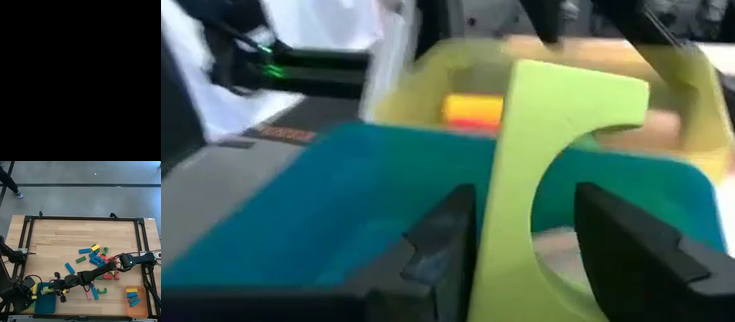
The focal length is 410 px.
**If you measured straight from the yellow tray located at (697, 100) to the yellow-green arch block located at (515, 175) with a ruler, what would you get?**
220 mm.

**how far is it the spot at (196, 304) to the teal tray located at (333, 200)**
203 mm.

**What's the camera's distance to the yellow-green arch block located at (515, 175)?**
80 mm.

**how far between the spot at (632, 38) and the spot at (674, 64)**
33 mm.

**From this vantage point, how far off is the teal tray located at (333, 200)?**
236 mm.

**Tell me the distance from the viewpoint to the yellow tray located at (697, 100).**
242 mm.

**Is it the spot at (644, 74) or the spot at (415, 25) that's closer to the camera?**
The spot at (644, 74).

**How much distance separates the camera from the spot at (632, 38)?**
266 mm.

